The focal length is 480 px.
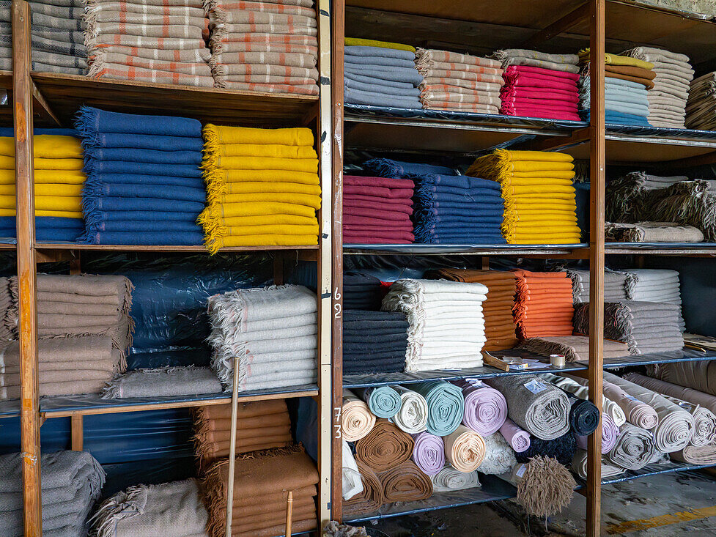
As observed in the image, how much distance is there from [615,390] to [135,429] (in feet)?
8.85

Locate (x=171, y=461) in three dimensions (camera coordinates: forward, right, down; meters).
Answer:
(2.48, -0.99, 1.02)

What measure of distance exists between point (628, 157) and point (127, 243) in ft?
10.2

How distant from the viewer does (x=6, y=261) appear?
90.1 inches

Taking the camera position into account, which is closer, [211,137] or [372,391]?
[211,137]

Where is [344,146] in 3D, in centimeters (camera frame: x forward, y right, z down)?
(278, -8, -71)

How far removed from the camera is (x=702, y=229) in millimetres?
2785

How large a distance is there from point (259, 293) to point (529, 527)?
1.87 metres

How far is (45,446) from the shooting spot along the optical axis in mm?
2333

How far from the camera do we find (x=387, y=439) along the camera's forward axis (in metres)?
2.26

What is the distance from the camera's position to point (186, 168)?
1.83m

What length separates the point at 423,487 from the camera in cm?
231

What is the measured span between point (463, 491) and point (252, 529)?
105 cm

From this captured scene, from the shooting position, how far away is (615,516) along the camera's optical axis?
2.66m

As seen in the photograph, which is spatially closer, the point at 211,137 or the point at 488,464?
the point at 211,137

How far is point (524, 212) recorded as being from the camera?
2424mm

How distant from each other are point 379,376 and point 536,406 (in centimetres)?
79

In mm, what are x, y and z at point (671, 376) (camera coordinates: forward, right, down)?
(3298, 2130, 738)

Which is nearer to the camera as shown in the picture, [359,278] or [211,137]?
[211,137]

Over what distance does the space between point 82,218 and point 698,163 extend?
3628mm

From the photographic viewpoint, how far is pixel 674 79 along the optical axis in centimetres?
272
